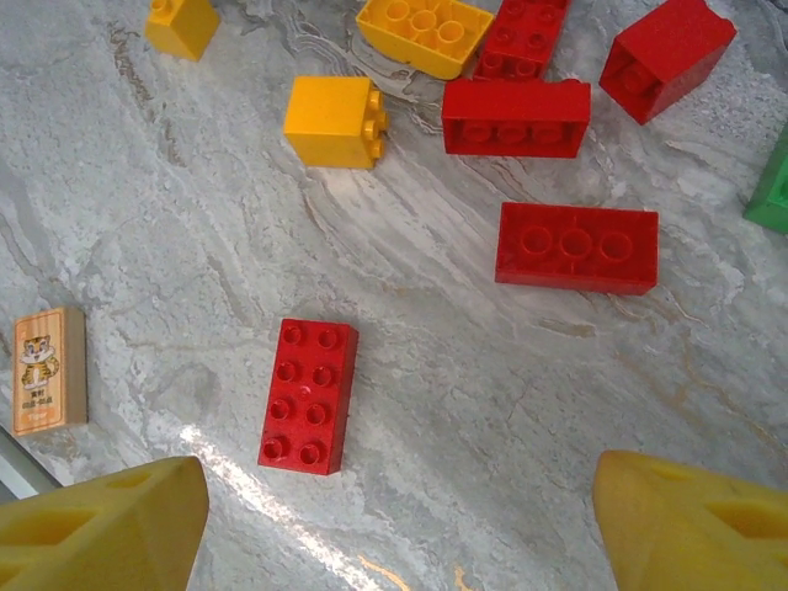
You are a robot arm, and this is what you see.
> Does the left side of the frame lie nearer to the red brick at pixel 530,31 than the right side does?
no
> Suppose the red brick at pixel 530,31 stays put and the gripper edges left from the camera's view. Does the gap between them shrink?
no
